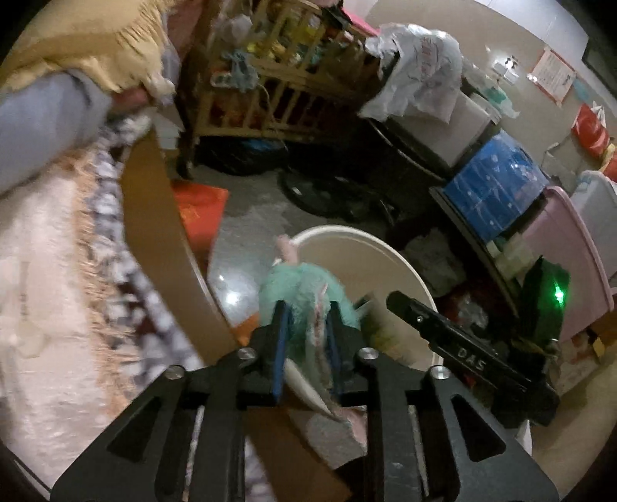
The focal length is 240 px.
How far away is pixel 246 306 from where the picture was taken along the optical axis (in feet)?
2.351

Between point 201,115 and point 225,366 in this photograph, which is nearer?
point 225,366

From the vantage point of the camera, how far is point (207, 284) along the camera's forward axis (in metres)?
0.212

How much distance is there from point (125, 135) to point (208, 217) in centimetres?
47.1

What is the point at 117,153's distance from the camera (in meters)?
0.226

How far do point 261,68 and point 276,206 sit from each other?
23.49 inches

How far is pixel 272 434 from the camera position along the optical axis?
0.488ft

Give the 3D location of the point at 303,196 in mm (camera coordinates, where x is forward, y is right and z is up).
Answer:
(1089, -7, 259)

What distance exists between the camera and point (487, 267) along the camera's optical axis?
65.7cm

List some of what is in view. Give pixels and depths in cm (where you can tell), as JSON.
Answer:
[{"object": "grey floor", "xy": [254, 216], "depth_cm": 94.5}, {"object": "pale fringed cover", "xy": [50, 251]}, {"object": "wooden crib", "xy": [292, 73], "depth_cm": 74.2}, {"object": "pink bin", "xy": [567, 247]}, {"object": "blue box", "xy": [493, 185], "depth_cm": 62.7}, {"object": "white bin", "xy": [385, 247], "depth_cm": 36.1}]

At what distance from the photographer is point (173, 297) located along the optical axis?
18.5cm

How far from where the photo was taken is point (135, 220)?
0.684 feet

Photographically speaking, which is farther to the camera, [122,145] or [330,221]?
[330,221]

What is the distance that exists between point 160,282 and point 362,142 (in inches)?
47.88

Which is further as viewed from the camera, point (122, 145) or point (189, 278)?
point (122, 145)

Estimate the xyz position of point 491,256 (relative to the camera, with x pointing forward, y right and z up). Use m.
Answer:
(0.667, 0.678, -0.016)

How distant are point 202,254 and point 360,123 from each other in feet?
2.846

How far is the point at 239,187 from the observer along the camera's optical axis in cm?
100.4
